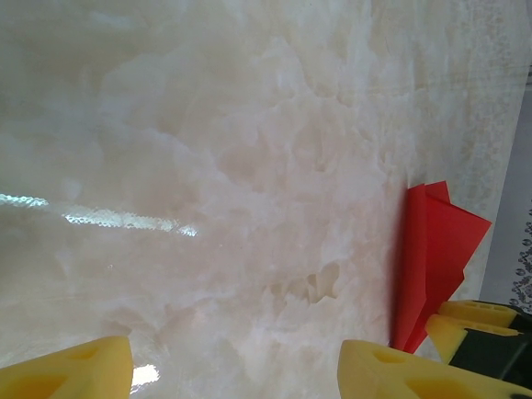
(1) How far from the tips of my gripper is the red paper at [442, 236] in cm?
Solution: Roughly 29.9 centimetres
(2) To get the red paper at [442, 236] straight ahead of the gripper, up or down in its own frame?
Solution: Down
